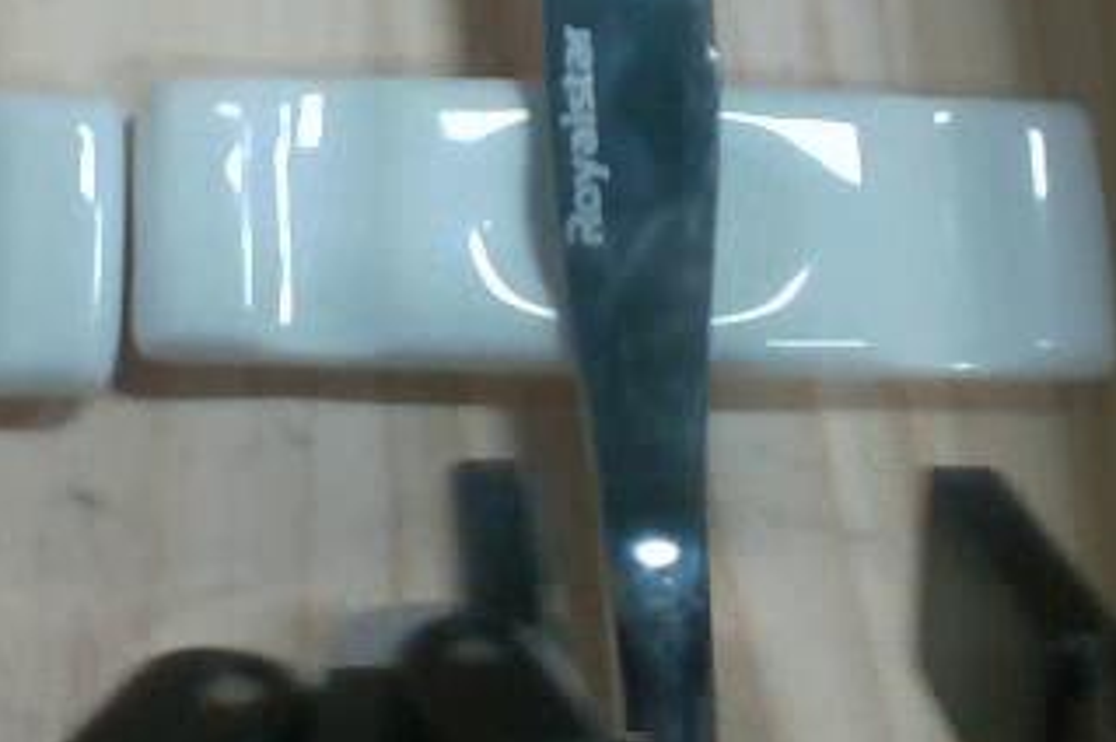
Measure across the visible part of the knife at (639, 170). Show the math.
True size ≈ 2.1 cm
Opposite edges: (545, 175), (720, 167)
Size in pixels = √((720 − 545)² + (175 − 167)²) = 175 px
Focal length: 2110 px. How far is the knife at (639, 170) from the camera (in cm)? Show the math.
Distance from the camera = focal length × true size ÷ size in pixels = 2110 × 2.1 ÷ 175 = 25.3 cm
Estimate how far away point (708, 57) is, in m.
0.248
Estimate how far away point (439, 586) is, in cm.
24.0
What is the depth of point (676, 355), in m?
0.238
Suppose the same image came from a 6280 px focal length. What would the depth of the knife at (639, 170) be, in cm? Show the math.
Distance from the camera = focal length × true size ÷ size in pixels = 6280 × 2.1 ÷ 175 = 75.4 cm
